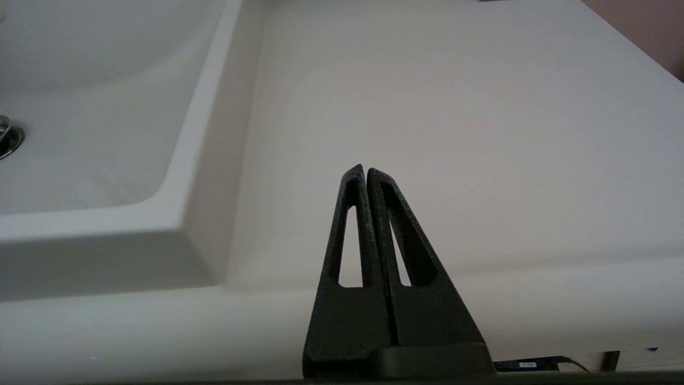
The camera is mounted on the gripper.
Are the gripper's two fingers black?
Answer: Yes, they are black.
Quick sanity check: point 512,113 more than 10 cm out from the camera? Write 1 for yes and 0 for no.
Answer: 1
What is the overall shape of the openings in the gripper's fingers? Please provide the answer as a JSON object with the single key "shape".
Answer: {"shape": "narrow and tapered, roughly triangular"}
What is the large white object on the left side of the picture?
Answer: A sink basin
